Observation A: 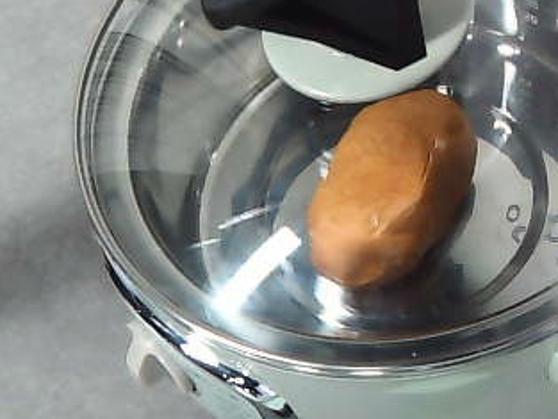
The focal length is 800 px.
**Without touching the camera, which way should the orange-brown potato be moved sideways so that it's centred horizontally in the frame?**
left

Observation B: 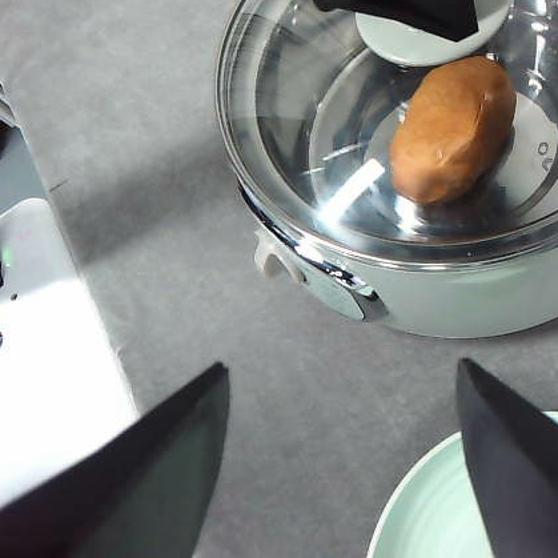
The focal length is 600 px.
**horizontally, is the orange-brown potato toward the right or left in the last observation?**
right

